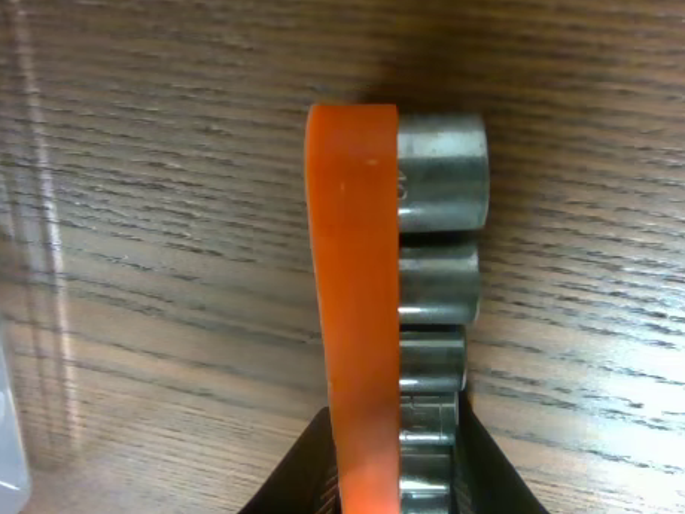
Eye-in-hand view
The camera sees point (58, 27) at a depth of 8.2 cm.
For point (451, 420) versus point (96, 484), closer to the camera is point (451, 420).
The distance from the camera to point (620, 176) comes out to 6.7 cm.
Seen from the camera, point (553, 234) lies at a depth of 7.3 cm.
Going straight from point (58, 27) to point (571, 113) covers 8.1 cm.
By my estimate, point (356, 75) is 7.1 cm from the camera.
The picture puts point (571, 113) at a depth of 6.5 cm.
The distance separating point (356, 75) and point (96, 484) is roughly 13.4 cm.
